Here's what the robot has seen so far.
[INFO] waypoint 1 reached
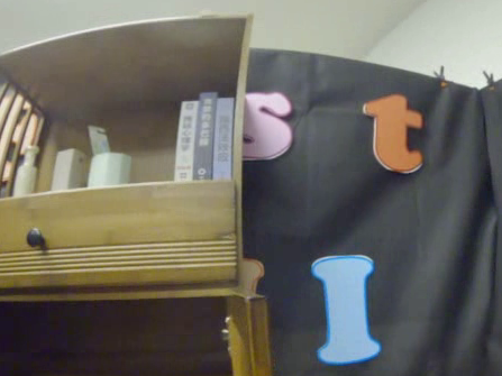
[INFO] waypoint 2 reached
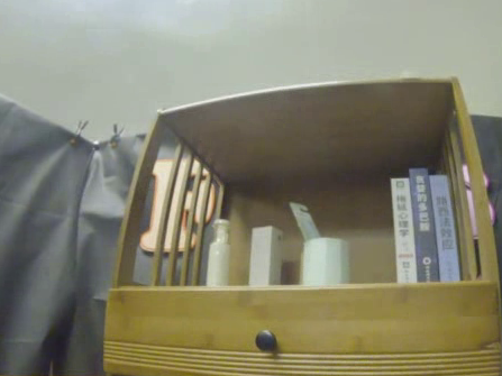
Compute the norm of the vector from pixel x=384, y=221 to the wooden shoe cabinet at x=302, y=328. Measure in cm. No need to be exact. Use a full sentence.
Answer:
Going straight from pixel x=384, y=221 to the wooden shoe cabinet at x=302, y=328 covers 48cm.
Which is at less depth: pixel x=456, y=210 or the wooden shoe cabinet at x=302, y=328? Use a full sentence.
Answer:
Of pixel x=456, y=210 and the wooden shoe cabinet at x=302, y=328, the shallower in depth is the wooden shoe cabinet at x=302, y=328.
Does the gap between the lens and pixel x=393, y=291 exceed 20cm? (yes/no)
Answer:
Yes.
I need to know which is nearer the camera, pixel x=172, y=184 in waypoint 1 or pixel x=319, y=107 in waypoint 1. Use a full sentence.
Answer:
Checking pixel x=172, y=184 in waypoint 1 against pixel x=319, y=107 in waypoint 1, the one with less depth is pixel x=172, y=184 in waypoint 1.
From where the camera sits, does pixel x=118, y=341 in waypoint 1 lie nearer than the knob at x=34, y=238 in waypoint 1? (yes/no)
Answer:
No.
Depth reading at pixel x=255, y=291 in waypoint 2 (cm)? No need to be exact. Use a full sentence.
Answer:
The z-distance from the camera to pixel x=255, y=291 in waypoint 2 is 45cm.
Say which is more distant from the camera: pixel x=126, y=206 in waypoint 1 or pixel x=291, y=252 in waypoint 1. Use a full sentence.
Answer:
Of pixel x=126, y=206 in waypoint 1 and pixel x=291, y=252 in waypoint 1, the one sitting further away is pixel x=291, y=252 in waypoint 1.
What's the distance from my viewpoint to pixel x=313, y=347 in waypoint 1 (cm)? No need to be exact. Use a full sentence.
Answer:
As far as I can tell, pixel x=313, y=347 in waypoint 1 is 78cm from the camera.
